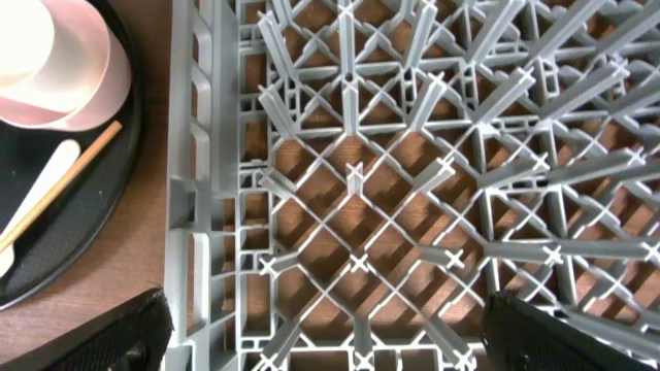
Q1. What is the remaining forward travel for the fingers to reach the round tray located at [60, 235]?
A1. 18.1 centimetres.

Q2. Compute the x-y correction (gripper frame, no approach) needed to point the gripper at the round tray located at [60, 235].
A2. Left 24.3 centimetres, down 9.6 centimetres.

